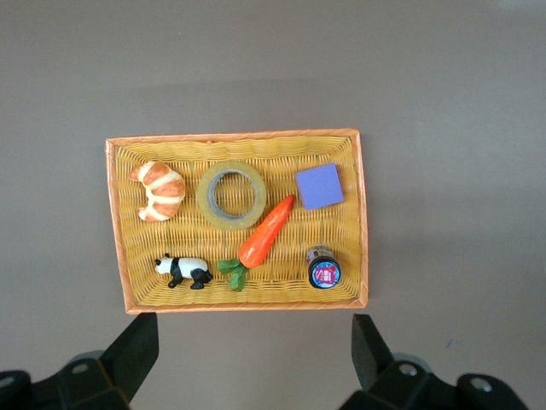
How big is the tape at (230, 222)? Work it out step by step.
Real size ≈ 10.9 cm
Edge pixels: (231, 161), (231, 230)
Apparent size = 230 − 161 = 69 px
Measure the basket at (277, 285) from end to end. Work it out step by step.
Real size ≈ 39.7 cm
Edge pixels: (113, 227), (366, 217)
Apparent size = √((366 − 113)² + (227 − 217)²) = 253 px
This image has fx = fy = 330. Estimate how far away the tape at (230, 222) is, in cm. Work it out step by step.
Distance = focal length × real size / apparent size = 330 × 10.9 / 69 = 52.1 cm
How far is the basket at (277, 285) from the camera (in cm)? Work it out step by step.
Distance = focal length × real size / apparent size = 330 × 39.7 / 253 = 51.8 cm
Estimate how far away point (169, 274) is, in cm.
57.8
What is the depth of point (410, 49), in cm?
54.7
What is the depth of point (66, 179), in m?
0.578
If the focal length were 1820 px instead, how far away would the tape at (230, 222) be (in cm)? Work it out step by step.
Distance = focal length × real size / apparent size = 1820 × 10.9 / 69 = 287.5 cm
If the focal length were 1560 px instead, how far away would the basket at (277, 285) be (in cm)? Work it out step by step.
Distance = focal length × real size / apparent size = 1560 × 39.7 / 253 = 244.8 cm
